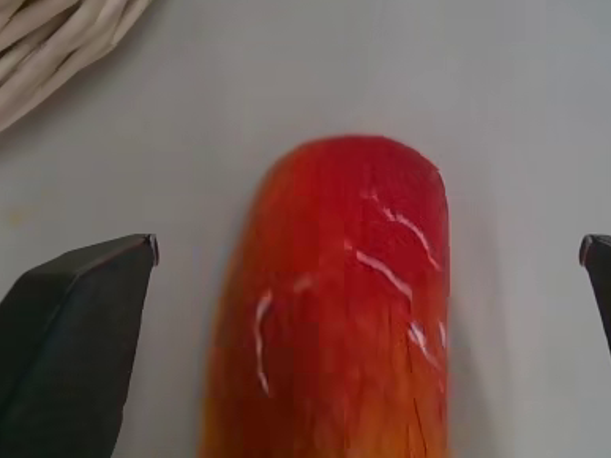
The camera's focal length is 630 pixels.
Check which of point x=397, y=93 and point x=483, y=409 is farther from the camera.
point x=397, y=93
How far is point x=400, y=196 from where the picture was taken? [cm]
12.8 cm
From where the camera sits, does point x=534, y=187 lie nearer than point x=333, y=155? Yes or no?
no
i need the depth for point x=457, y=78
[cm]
19.3 cm
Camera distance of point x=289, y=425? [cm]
10.3 cm
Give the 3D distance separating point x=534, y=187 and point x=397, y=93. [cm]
4.9 cm
